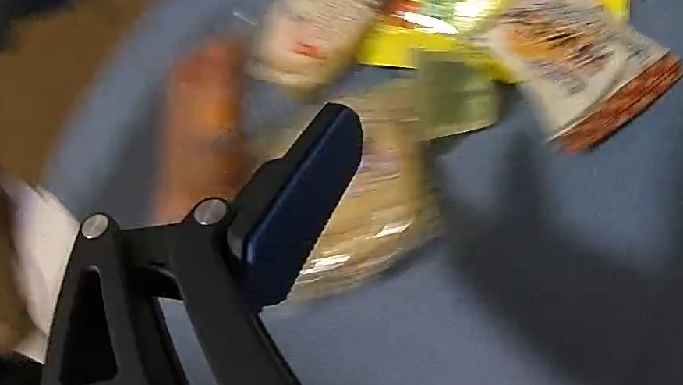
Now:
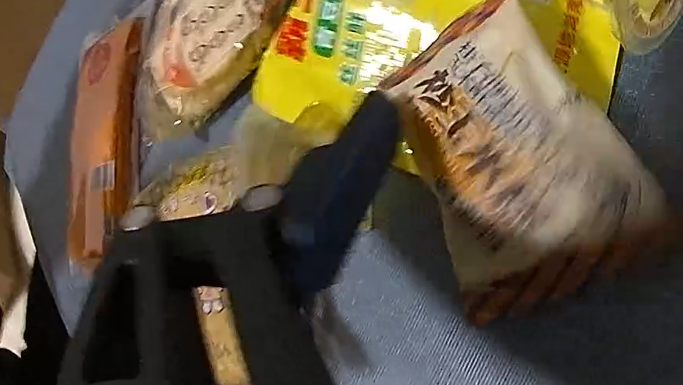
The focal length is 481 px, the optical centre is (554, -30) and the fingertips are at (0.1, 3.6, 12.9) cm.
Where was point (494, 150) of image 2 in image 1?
[567, 33]
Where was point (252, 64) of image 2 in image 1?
[366, 42]
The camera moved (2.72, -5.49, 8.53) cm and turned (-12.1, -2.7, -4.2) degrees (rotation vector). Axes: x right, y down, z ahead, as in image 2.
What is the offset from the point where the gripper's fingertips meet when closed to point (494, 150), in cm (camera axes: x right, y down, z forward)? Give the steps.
In image 1: (567, 33)
Lens distortion: small
Without the rotation = (567, 33) rotated by (12.1, 2.7, 4.2) degrees = (589, -67)
Parallax in y = -67 - 150 = -217 px
Pixels from centre = -67 - (-30) = -37 px
Depth = (focal length * move down - pixels from centre * move ahead) / parallax = (481 * (-5.49) - (-37) * 8.53) / (-217) = (-2640.69 - (-315.61)) / (-217) = -2325.08 / (-217) = 10.7 cm
Right of the camera: about -1.4 cm
Down from the camera: about 4.2 cm
From the fingertips = (right, down, depth) - fingertips = (-1.4, 4.2, 10.7) - (0.1, 3.6, 12.9) = (-1.5, 0.6, -2.2) cm
Would closing now pinch that exact spot? yes
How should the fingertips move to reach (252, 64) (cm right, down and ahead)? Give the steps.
In image 1: (366, 42)
Lens distortion: too large to triangulate
Estimated depth: about 15.2 cm
Right of the camera: about -11.3 cm
Down from the camera: about 3.5 cm
From the fingertips = (right, down, depth) - fingertips = (-11.3, 3.5, 15.2) - (0.1, 3.6, 12.9) = (-11.4, -0.1, 2.3) cm
Would closing now pinch that exact spot? no
